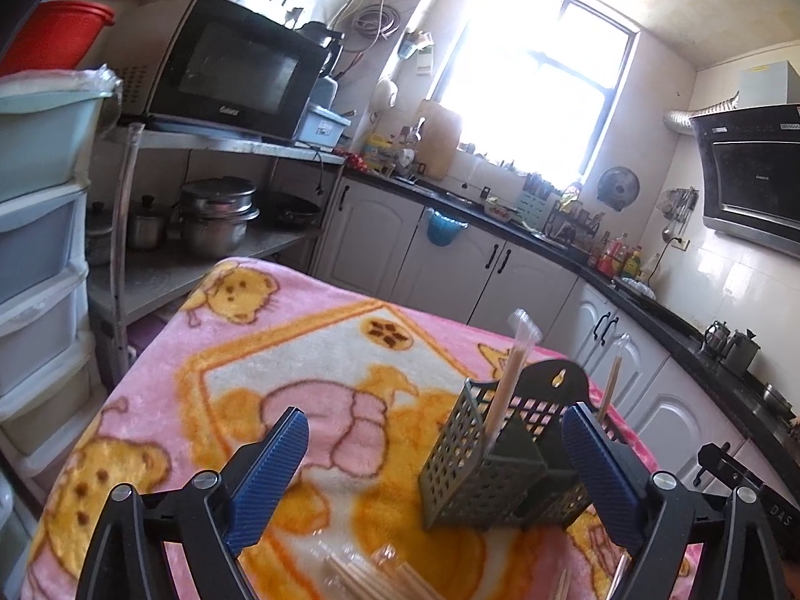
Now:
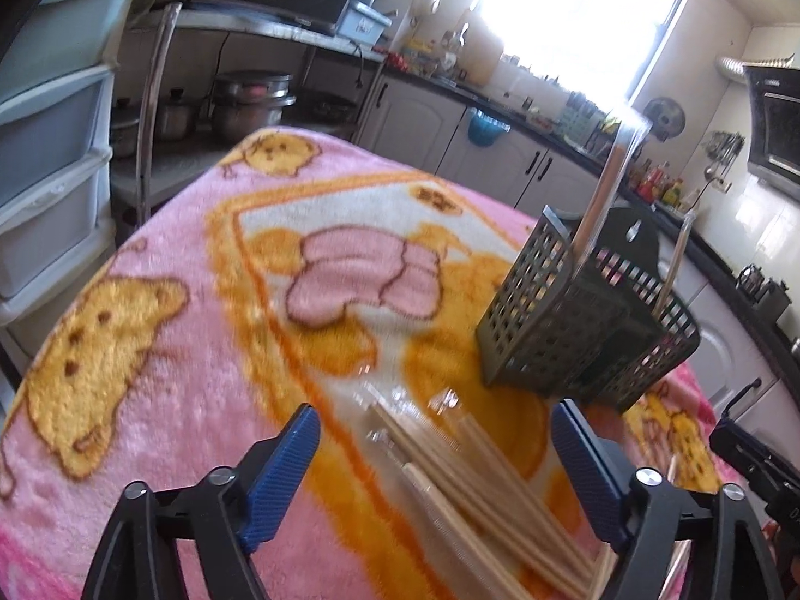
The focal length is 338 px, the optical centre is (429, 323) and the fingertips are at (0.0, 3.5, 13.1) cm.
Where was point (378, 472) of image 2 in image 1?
out of view
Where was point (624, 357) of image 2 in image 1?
[554, 492]
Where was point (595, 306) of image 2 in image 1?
[512, 469]
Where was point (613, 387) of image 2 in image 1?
[551, 512]
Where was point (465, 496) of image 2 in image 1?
out of view
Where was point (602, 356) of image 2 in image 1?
[531, 496]
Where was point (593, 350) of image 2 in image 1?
[520, 494]
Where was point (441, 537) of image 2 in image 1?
out of view
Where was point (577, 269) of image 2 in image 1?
[488, 448]
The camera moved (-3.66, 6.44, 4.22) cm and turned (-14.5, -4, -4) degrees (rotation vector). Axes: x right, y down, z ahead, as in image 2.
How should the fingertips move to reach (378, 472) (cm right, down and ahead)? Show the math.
In image 1: out of view, so can't triangulate
Depth: about 16.8 cm
Right of the camera: about -2.8 cm
Down from the camera: about 8.0 cm
From the fingertips = (right, down, depth) - fingertips = (-2.8, 8.0, 16.8) - (0.0, 3.5, 13.1) = (-2.8, 4.5, 3.7) cm
Between the fingers? no
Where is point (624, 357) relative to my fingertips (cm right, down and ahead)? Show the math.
In image 1: (554, 492)
Lens distortion: too large to triangulate
Depth: about 24.0 cm
Right of the camera: about 15.8 cm
Down from the camera: about 2.7 cm
From the fingertips = (right, down, depth) - fingertips = (15.8, 2.7, 24.0) - (0.0, 3.5, 13.1) = (15.8, -0.8, 10.9) cm
Between the fingers? no
